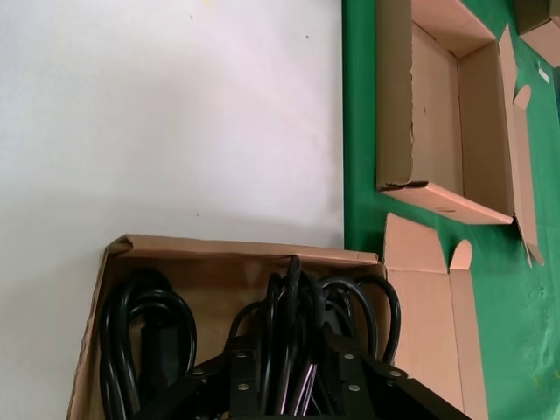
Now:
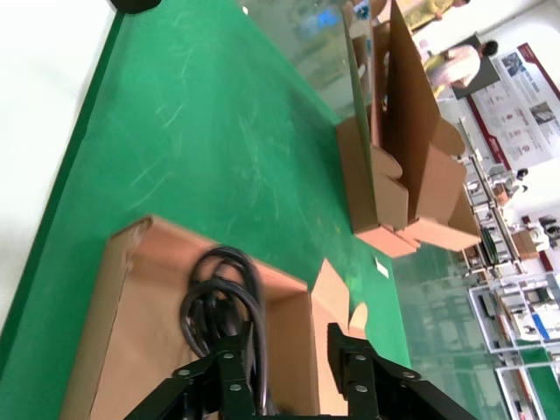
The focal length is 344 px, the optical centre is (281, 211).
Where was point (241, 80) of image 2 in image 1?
out of view
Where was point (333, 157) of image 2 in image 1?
out of view
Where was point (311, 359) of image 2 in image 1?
[499, 82]
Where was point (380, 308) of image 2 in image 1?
[539, 103]
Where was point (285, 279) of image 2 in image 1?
[482, 27]
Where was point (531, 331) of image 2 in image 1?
out of view
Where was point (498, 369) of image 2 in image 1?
out of view
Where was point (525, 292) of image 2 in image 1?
out of view
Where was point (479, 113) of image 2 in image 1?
out of view
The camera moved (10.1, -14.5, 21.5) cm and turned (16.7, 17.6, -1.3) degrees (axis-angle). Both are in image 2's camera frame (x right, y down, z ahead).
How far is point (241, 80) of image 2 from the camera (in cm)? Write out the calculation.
Same point in image 1: out of view, so can't triangulate
Estimated depth ≈ 45.9 cm
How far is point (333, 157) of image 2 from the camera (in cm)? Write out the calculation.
Same point in image 1: out of view, so can't triangulate
Estimated depth ≈ 62.8 cm
